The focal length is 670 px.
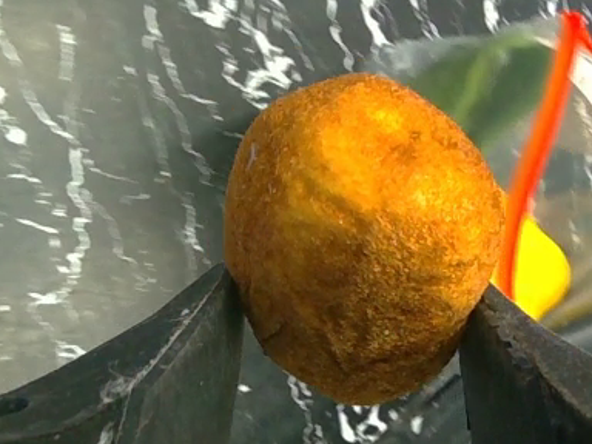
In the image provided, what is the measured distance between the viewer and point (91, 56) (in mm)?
348

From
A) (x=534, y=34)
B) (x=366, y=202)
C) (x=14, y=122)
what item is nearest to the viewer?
(x=366, y=202)

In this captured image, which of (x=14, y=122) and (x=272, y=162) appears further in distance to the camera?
(x=14, y=122)

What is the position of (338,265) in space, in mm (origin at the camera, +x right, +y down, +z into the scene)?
(7, 7, 105)

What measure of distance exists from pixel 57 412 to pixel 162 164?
314 mm

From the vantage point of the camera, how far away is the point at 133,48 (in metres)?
0.362

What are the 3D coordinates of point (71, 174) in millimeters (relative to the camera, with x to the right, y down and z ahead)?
(-112, -24, 345)

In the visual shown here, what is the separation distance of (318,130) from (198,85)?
292 millimetres

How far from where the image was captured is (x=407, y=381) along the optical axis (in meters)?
0.117

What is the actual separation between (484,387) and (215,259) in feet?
1.048

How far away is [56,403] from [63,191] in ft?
0.936

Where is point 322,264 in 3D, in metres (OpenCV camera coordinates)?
(0.005, 0.007, 0.106)

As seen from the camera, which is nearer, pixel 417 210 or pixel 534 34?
pixel 417 210

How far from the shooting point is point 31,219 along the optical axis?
1.096 feet

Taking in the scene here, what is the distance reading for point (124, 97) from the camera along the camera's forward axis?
0.360m

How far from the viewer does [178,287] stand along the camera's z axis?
15.19 inches

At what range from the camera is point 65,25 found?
1.113 ft

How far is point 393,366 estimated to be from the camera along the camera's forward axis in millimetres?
112

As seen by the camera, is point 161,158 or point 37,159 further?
point 161,158

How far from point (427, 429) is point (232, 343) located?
0.456 metres

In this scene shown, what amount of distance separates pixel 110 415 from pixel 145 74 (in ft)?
1.045

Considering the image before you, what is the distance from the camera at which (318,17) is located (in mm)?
442

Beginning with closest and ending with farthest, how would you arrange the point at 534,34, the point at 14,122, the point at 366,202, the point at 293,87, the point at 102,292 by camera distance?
1. the point at 366,202
2. the point at 534,34
3. the point at 14,122
4. the point at 102,292
5. the point at 293,87
